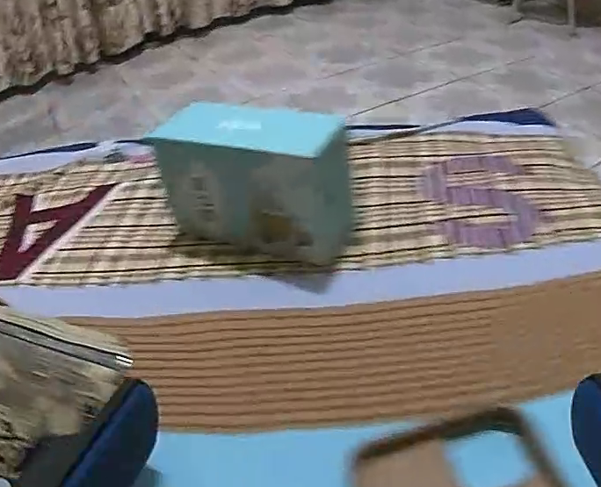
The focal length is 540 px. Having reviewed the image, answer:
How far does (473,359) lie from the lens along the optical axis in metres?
0.23

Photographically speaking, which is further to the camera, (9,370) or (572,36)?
(572,36)

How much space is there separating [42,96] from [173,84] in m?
0.64

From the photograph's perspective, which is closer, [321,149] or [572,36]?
[321,149]

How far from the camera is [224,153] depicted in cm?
28.0

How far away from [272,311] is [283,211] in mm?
52

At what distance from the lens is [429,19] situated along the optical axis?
2233mm

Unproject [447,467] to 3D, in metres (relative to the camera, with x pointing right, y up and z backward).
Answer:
(0.055, -0.087, -0.191)

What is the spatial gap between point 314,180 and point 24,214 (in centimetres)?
24.9

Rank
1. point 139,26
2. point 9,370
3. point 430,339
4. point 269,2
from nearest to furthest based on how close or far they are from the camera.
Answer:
point 9,370
point 430,339
point 139,26
point 269,2

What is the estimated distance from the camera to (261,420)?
0.730 feet

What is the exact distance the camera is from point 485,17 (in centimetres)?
221.5

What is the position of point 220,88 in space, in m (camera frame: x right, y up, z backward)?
(-0.282, 0.528, -1.794)

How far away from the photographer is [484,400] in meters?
0.21

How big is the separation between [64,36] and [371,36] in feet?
4.25

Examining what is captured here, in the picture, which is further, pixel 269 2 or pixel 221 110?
pixel 269 2

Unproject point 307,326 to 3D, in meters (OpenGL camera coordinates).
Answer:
(0.003, -0.041, -0.264)

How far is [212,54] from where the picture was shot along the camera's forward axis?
2.09 metres

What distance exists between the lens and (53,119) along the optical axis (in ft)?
5.88

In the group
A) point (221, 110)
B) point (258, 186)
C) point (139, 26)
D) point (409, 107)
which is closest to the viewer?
point (258, 186)

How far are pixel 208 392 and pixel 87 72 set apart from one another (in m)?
2.28

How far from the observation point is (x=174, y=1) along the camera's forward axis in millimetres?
2209

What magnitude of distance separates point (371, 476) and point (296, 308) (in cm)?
10.3
